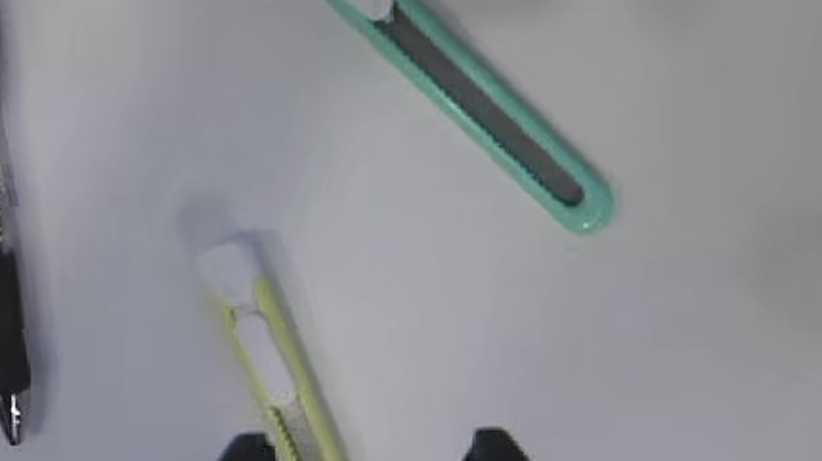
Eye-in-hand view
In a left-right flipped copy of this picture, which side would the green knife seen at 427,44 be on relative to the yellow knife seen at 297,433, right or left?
left
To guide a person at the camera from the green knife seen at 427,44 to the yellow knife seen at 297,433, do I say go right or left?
left
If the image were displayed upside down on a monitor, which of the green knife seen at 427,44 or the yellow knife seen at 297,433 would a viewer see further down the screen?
the green knife
